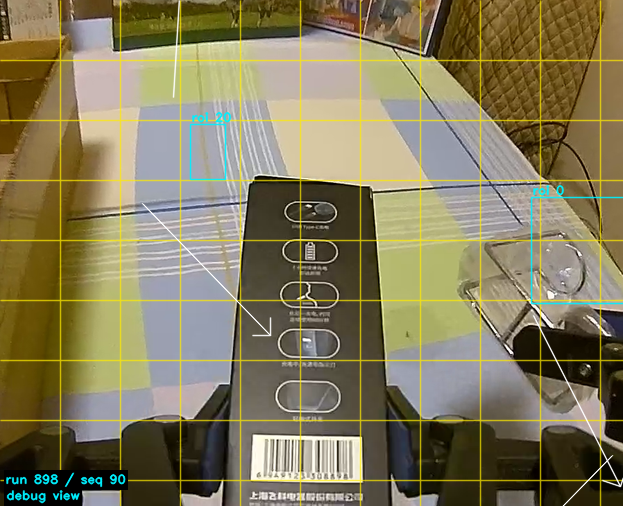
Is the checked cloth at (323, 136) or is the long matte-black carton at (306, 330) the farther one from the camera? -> The checked cloth
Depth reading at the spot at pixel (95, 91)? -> Roughly 548 millimeters
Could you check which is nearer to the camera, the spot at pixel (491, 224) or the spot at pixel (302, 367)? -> The spot at pixel (302, 367)
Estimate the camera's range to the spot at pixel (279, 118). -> Roughly 557 millimeters
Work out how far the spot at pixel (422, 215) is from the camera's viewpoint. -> Roughly 477 millimeters
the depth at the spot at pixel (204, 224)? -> Roughly 427 millimeters
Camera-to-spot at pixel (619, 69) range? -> Roughly 878 millimeters
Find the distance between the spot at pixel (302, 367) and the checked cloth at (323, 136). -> Roughly 442 millimeters
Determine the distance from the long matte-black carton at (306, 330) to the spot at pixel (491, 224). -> Roughly 397 millimeters
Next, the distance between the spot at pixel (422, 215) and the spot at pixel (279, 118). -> Roughly 197 millimeters
